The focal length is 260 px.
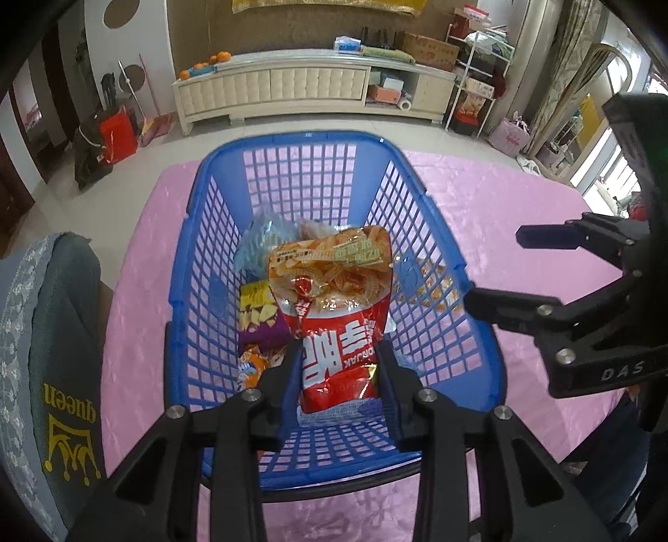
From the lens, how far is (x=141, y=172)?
103.6cm

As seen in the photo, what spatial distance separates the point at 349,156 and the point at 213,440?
25.2 cm

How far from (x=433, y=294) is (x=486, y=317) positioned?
2.59 inches

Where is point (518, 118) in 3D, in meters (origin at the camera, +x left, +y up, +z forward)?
(-1.346, 1.205, 1.253)

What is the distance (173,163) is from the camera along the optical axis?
3.508ft

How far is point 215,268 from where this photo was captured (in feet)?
0.61

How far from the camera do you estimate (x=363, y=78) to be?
1146mm

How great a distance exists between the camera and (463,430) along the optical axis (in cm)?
6.2

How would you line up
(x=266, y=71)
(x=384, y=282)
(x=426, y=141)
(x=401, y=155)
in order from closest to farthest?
(x=384, y=282)
(x=401, y=155)
(x=266, y=71)
(x=426, y=141)

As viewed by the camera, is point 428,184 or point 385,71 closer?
point 428,184

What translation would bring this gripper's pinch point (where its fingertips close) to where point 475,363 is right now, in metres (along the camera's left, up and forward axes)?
(-0.085, -0.017, 0.005)

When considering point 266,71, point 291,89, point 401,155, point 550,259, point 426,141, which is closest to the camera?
point 401,155

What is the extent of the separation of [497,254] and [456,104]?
1.62 metres

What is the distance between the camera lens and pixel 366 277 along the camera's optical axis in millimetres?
120

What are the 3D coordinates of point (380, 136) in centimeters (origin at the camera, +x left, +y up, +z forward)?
(-4.2, 14.0, 22.0)

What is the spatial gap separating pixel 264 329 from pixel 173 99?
2.00m

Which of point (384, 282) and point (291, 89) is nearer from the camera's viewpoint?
point (384, 282)

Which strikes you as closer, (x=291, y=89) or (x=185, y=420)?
(x=185, y=420)

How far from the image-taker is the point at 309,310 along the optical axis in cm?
11.7

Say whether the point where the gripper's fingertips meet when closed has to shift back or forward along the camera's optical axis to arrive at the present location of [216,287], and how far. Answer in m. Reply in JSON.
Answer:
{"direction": "forward", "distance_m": 0.054}

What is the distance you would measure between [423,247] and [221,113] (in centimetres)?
158.1

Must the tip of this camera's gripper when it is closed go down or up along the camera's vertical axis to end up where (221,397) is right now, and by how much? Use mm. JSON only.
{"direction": "down", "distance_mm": 41}

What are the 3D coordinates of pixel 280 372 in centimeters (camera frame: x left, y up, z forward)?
(2.2, -3.5, 9.1)

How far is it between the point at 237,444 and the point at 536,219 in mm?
575

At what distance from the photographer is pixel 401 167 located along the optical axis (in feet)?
0.66

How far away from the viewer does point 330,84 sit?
1159 mm

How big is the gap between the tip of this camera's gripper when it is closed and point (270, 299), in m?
0.11
